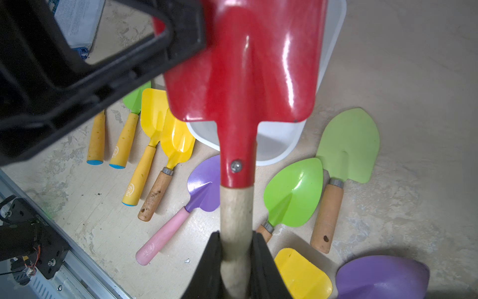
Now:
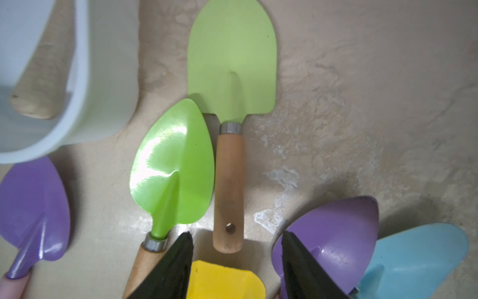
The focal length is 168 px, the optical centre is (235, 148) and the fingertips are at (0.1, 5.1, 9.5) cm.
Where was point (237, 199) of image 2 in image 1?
[333, 225]
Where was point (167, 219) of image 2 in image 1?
[278, 217]
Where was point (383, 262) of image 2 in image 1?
out of view
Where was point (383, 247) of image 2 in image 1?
out of view
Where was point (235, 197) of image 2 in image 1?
[332, 223]
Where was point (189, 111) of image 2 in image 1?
[315, 164]
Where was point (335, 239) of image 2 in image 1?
[388, 284]
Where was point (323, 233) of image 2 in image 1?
[380, 275]
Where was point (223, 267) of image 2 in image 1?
[309, 262]
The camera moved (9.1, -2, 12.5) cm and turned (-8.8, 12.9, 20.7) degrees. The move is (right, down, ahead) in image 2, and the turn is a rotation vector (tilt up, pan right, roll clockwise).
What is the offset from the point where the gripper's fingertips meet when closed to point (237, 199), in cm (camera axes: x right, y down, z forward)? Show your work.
Same point in image 1: (333, 225)
Lens distortion: small
Without the rotation = (333, 225) rotated by (8.8, -12.9, -20.7) degrees = (299, 163)
Shift in x = 299 - 237 = 62 px
Pixels from centre = 299 - 235 = 64 px
Depth = (focal length * move right - pixels from centre * move ahead) / shift = (168 * 9.1 - 64 * 12.5) / 62 = (1528.8 - 800) / 62 = 728.8 / 62 = 11.8 cm
Right of the camera ≈ 0.1 cm
Down from the camera ≈ 3.4 cm
Offset = (right, down, depth) - fingertips = (0.1, 3.4, 11.8) - (0.1, 5.1, 9.5) = (0.0, -1.7, 2.3) cm
Between the fingers? no
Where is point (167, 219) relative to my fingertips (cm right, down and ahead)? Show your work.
Same point in image 1: (278, 217)
Lens distortion: small
Without the rotation = (278, 217) rotated by (8.8, -12.9, -20.7) degrees = (254, 175)
Shift in x = 254 - 167 = 87 px
Pixels from centre = 254 - 235 = 19 px
Depth = (focal length * move right - pixels from centre * move ahead) / shift = (168 * 9.1 - 19 * 12.5) / 87 = (1528.8 - 237.5) / 87 = 1291.3 / 87 = 14.8 cm
Right of the camera ≈ -6.0 cm
Down from the camera ≈ 5.8 cm
Offset = (right, down, depth) - fingertips = (-6.0, 5.8, 14.8) - (0.1, 5.1, 9.5) = (-6.1, 0.7, 5.3) cm
Between the fingers? no
